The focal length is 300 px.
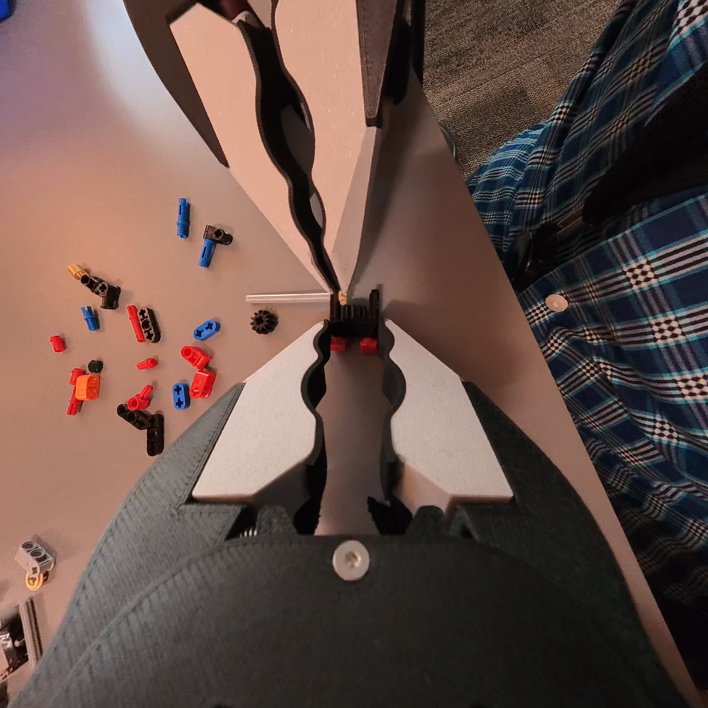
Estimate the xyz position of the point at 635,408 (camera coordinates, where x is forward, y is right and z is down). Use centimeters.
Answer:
(12.2, 11.5, 2.2)

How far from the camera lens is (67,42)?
0.22 metres

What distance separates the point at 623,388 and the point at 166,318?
23.9 centimetres

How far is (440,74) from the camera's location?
96.9 centimetres

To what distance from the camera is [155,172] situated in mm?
196

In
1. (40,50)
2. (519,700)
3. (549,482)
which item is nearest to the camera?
(519,700)

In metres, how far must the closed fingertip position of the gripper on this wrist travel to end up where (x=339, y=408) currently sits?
0.04

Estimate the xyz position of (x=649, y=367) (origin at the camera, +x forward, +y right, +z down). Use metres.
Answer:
(0.107, 0.106, 0.005)

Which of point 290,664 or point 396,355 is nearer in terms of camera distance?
point 290,664

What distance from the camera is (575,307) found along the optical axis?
14.2 cm

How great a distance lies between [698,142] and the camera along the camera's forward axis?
82 millimetres

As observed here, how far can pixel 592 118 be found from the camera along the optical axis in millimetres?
138

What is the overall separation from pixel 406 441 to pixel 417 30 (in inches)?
33.88

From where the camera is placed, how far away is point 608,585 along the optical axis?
0.163 ft

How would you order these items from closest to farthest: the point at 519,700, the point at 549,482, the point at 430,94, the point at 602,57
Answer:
the point at 519,700, the point at 549,482, the point at 602,57, the point at 430,94

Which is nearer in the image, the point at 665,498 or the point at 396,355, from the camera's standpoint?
the point at 396,355

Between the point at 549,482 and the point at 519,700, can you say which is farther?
the point at 549,482

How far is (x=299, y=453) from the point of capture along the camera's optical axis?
0.235 feet

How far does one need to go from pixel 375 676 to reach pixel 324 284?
0.13 metres

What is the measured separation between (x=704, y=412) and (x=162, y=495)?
0.16m

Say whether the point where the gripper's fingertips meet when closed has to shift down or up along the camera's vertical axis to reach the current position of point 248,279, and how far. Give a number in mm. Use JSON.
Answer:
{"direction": "up", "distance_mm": 28}

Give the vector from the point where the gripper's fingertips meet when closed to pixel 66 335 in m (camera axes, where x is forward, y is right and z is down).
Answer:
(0.045, -0.190, 0.003)

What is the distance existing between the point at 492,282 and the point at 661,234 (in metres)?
0.06

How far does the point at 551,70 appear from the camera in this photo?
0.90 metres

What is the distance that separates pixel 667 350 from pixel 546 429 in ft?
0.18

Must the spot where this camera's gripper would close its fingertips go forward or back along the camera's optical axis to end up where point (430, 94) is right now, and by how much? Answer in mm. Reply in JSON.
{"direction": "forward", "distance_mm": 819}

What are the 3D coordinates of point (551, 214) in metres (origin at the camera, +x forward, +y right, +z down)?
(0.158, 0.105, -0.074)
